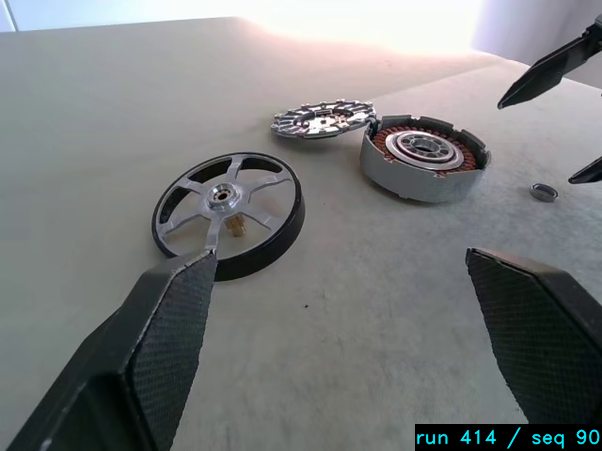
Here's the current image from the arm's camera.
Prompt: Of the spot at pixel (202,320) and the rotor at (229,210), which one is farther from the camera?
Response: Comparing the spot at pixel (202,320) and the rotor at (229,210), the more distant object is the rotor at (229,210).

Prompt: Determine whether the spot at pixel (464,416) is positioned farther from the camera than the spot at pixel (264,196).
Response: no

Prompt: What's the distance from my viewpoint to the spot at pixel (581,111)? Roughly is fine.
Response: From where the picture was taken, the spot at pixel (581,111) is about 16 in away.

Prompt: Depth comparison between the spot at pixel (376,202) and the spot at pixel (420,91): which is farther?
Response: Of the two, the spot at pixel (376,202) and the spot at pixel (420,91), the farther is the spot at pixel (420,91).

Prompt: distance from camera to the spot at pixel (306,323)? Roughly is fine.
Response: From where the picture was taken, the spot at pixel (306,323) is about 7 in away.

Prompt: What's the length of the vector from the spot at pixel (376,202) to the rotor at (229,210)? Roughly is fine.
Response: The vector from the spot at pixel (376,202) to the rotor at (229,210) has a length of 4 in.

